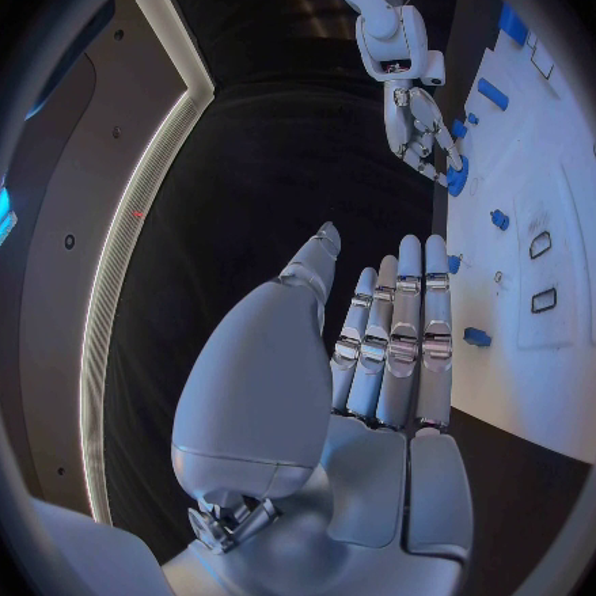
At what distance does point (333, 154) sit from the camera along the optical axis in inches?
26.75

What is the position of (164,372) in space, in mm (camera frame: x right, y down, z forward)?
(-565, 245, 651)

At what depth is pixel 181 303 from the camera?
0.699m

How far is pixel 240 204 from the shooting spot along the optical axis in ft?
2.397

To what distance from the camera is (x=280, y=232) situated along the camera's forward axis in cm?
65.6

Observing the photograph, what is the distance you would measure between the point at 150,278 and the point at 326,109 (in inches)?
44.36

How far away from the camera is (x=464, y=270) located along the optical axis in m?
0.183

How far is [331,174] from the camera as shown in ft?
2.164

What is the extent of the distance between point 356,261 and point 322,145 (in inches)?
18.02

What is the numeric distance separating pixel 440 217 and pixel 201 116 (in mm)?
1654

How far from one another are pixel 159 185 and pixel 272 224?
3.194 ft

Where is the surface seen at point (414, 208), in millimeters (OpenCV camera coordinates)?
(419, -266, 569)

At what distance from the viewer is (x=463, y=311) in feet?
0.568

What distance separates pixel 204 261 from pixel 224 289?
6.29 inches

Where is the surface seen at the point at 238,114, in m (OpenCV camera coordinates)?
(-0.386, -0.923, 0.934)

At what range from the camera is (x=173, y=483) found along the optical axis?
53.8 cm

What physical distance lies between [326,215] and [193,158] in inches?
36.52

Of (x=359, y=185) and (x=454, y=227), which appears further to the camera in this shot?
(x=359, y=185)

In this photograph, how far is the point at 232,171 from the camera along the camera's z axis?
0.795 metres

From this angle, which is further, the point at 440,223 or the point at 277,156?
the point at 277,156

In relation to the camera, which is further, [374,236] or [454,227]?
[374,236]
